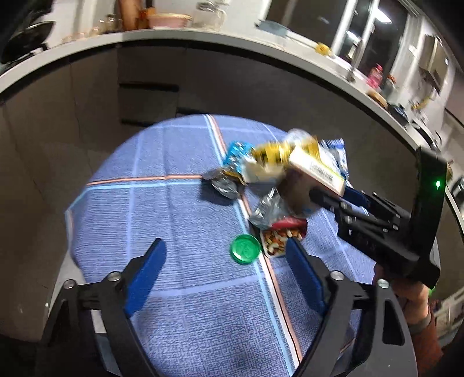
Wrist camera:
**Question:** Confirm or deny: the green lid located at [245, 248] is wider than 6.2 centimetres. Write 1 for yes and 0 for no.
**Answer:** 0

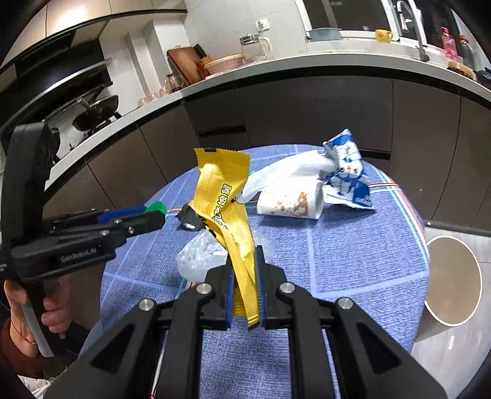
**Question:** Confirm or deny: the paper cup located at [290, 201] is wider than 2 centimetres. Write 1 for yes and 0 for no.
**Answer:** 1

